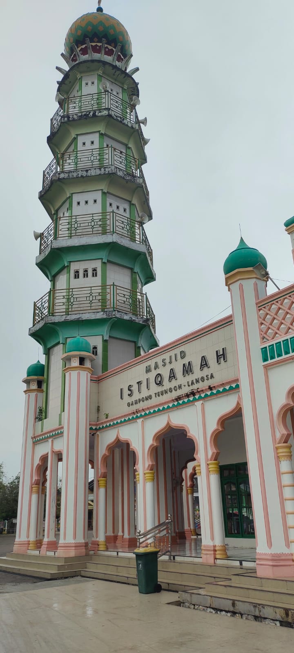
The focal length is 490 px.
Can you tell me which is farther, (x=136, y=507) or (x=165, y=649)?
(x=136, y=507)

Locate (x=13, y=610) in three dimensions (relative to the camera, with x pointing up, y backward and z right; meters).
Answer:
(-5.08, -8.79, -2.39)

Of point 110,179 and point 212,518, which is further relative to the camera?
point 110,179

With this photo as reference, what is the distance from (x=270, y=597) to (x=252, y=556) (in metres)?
3.57

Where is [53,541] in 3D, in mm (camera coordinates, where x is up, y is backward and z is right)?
(-7508, -17141, -3270)

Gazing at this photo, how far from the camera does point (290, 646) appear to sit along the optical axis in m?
5.79

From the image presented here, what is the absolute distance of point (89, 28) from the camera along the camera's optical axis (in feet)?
76.1

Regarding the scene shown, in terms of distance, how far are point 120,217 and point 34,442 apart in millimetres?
9951

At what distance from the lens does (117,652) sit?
229 inches

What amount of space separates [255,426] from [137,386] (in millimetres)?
6148

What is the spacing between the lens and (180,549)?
1411 centimetres

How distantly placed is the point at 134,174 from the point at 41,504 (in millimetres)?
14357

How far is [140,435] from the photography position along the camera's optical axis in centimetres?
1422

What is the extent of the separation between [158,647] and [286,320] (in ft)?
18.7

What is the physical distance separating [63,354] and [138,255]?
18.2 ft

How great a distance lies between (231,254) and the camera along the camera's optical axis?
10.5 m

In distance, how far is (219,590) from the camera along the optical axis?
845 cm

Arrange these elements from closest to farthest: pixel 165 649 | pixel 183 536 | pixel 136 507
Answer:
pixel 165 649, pixel 183 536, pixel 136 507

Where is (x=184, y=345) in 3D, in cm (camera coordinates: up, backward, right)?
(-50, -1311, 101)

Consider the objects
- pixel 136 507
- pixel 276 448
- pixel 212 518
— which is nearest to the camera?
pixel 276 448

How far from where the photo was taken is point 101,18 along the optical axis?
2325 centimetres

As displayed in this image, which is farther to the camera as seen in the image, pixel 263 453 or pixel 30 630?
pixel 263 453

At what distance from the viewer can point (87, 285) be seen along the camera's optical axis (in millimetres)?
19656
